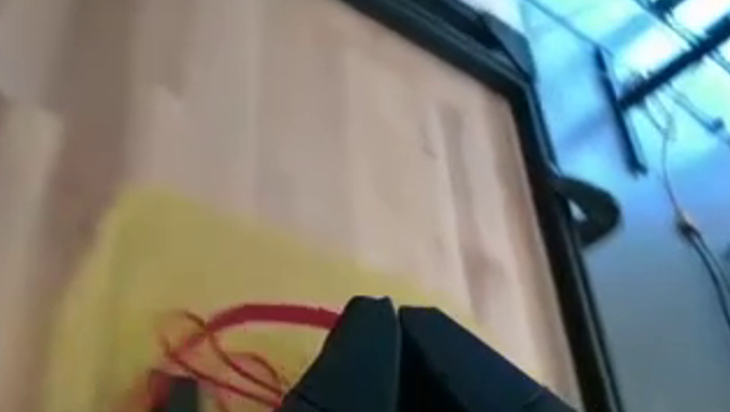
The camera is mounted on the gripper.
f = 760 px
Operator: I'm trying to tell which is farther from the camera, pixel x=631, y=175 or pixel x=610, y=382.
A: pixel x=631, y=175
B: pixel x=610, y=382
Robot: A
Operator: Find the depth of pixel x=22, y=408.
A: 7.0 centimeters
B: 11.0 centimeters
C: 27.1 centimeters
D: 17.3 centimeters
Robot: C
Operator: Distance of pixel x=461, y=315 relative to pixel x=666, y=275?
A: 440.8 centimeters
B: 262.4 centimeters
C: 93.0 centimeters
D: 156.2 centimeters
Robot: B
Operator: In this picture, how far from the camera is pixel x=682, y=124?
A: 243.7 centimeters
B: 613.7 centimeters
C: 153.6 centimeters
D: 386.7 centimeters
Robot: D
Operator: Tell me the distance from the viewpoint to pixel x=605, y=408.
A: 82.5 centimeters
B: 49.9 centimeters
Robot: B
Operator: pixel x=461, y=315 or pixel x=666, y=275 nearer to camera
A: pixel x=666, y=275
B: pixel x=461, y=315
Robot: B
